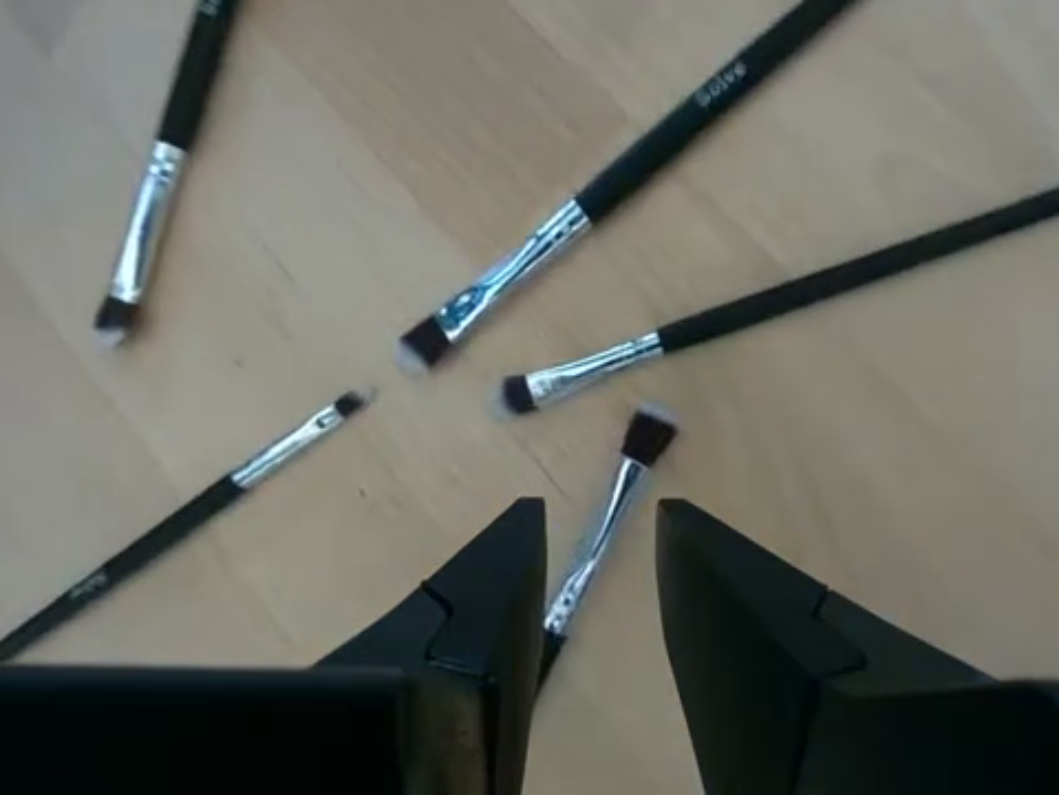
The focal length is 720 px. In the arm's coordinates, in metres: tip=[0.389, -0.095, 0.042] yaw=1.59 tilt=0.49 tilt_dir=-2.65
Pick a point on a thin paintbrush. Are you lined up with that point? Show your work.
Thin paintbrush: at (605, 526)
Going straight down, the gripper lands at: (631, 508)
Offset right in the picture ≈ -0.006 m
Offset up in the picture ≈ -0.004 m
Picture right, in the arm's axes = (cos(yaw), sin(yaw)) = (cos(1.59), sin(1.59)) = (-0.019, 1.000)
Picture up, in the arm's axes = (-sin(yaw), cos(yaw)) = (-1.000, -0.019)
Move = offset right · picture right + offset up · picture up = -0.006 · (-0.019, 1.000) + (-0.004) · (-1.000, -0.019) = (0.004, -0.006) m
Target = tip + move = (0.389, -0.095) + (0.004, -0.006) = (0.393, -0.101) m
Length of the move = √(0.004² + (-0.006)²) = 0.007 m
Lined up (within 0.02 m)? 0.007 < 0.02, so yes
